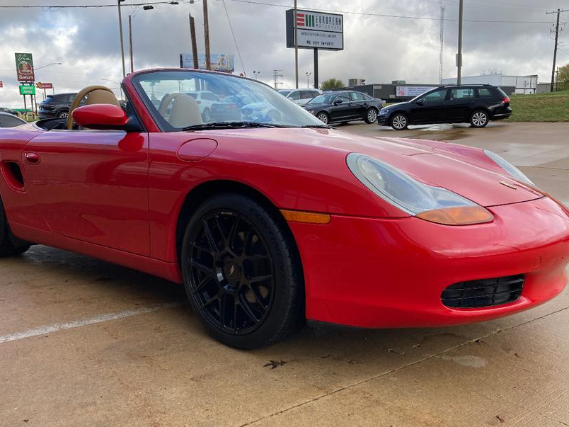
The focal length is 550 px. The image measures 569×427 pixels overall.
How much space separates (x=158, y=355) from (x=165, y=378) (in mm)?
248

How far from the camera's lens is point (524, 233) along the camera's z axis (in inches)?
87.9

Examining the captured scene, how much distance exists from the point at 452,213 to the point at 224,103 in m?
1.59

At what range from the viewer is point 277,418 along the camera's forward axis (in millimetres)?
1982

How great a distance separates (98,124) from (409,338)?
194cm

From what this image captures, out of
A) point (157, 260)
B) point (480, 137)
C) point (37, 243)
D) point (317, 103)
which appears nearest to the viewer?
point (157, 260)

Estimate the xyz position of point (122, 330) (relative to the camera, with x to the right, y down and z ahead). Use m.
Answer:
(-0.82, 0.59, 2.80)

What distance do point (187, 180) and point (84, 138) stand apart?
3.23 ft

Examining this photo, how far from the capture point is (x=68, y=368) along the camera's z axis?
2367 mm

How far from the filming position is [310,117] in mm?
3579

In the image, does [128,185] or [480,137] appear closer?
[128,185]

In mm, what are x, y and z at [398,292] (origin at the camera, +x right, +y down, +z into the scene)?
(431, 299, 2098)

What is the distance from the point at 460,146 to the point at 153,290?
2088mm

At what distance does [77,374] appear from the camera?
2314mm

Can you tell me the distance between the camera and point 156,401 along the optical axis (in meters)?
2.10

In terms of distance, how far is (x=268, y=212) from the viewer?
2353 millimetres

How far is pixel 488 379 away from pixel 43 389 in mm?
1799

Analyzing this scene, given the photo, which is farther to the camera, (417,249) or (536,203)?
(536,203)

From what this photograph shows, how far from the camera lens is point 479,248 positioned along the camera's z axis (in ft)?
6.81

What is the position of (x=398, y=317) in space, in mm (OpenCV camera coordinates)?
(437, 400, 2138)

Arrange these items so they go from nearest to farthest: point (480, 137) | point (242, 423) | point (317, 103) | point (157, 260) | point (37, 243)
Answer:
point (242, 423)
point (157, 260)
point (37, 243)
point (480, 137)
point (317, 103)

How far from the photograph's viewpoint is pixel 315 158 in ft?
7.45

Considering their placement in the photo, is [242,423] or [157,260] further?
[157,260]
